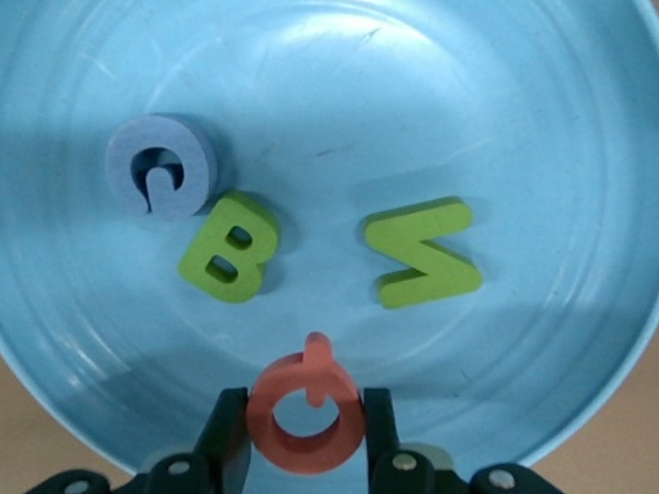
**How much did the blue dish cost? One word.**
Unknown

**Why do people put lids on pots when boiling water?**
A lid traps heat, so the water boils faster.

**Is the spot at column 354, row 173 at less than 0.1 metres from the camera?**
no

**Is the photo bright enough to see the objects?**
Yes, the lighting is bright enough to see the objects clearly.

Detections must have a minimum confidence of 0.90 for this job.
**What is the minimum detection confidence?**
The minimum detection confidence is 0.90.

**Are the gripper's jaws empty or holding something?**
The jaws are holding a red-orange ring-shaped letter.

